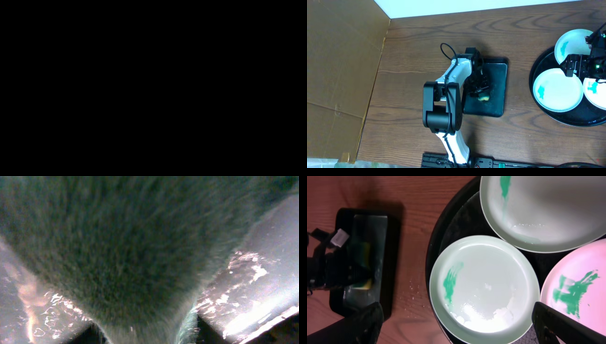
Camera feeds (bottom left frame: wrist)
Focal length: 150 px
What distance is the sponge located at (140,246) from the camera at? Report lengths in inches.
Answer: around 2.5 inches
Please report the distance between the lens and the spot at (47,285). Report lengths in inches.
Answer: around 2.9 inches
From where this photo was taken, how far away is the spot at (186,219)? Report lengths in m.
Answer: around 0.060 meters
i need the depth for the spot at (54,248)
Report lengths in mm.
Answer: around 64 millimeters
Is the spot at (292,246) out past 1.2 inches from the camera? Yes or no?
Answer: yes
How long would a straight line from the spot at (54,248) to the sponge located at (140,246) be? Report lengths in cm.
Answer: around 3.6 centimeters
